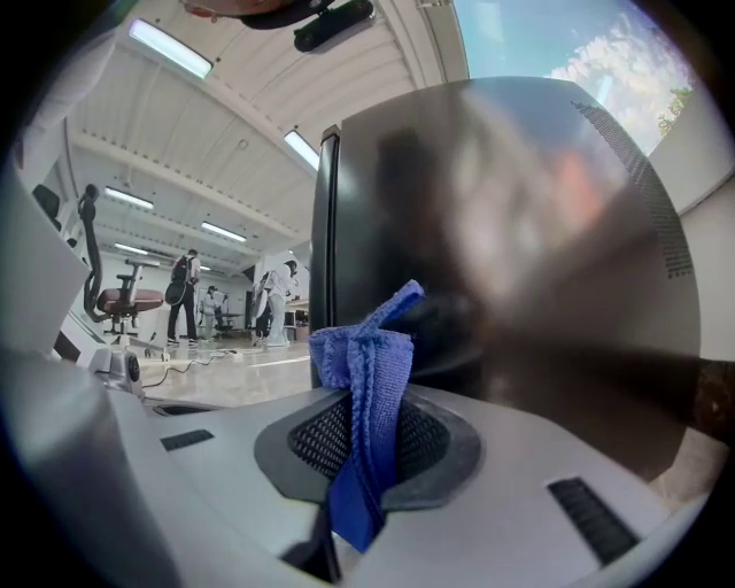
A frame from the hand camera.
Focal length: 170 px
Q1. Please give distance of the point at <303, 230> from the point at <257, 233>. Use cm. Answer in JSON.
A1. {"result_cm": 135.6}

Q2. For the log: distance between the point at <497, 223> and the point at <360, 217>? Use cm. Answer in JSON.
A2. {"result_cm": 10.2}

Q3. How far into the scene is the point at <497, 223>, counting from the camera? Use cm. Answer in JSON.
A3. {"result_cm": 9.3}

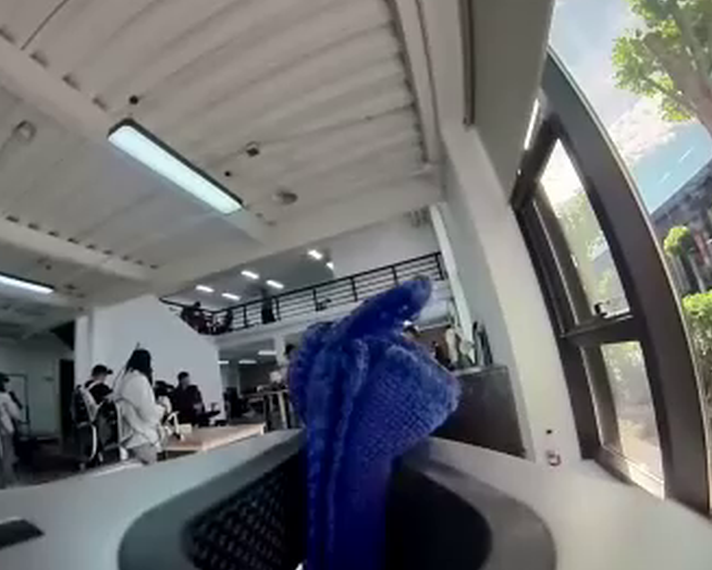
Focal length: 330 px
Q4. Please give distance of the point at <351, 90> from the point at <377, 122>. Use cm. Answer in JSON.
A4. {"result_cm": 43.8}

Q5. For the log: distance between the point at <48, 270> and the point at <514, 342>? Use cm. Answer in JSON.
A5. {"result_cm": 533.1}

Q6. How far into the scene is the point at <48, 270>, counting from the camera? Use cm. Answer in JSON.
A6. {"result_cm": 344.0}

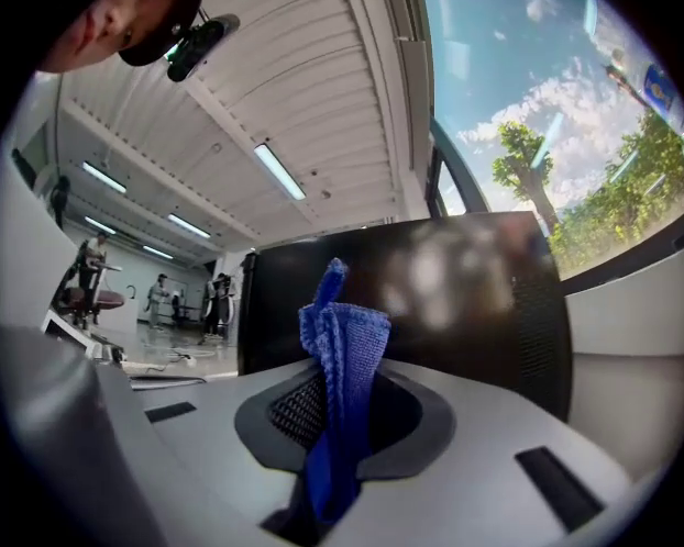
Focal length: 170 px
Q7. Please give distance of the point at <431, 174> from the point at <310, 244>. Use cm. Answer in JSON.
A7. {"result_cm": 203.2}

Q8. For the log: distance between the point at <246, 223> and the point at <377, 166>? Use cm. Answer in JSON.
A8. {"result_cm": 354.1}

Q9. How far into the scene is the point at <431, 174>, counting from the camera? Use cm. Answer in JSON.
A9. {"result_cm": 155.6}

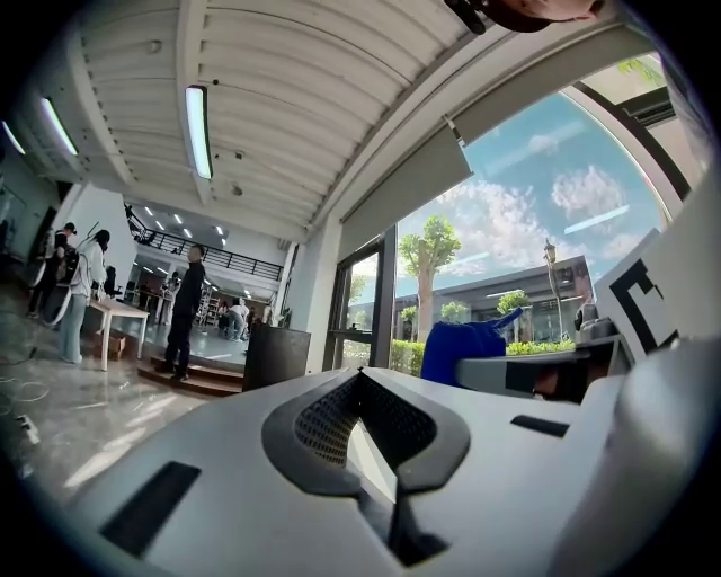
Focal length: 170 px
Q10. Please give distance of the point at <368, 184> from the point at <357, 161>. Use cm. Answer in JSON.
A10. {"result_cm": 27.7}

Q11. For the log: distance between the point at <309, 266> and the point at <286, 366>? Use cm. Answer in JSON.
A11. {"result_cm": 168.9}

Q12. How far into the scene is the point at <368, 184>, counting from the camera? Use cm. Answer in JSON.
A12. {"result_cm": 174.7}

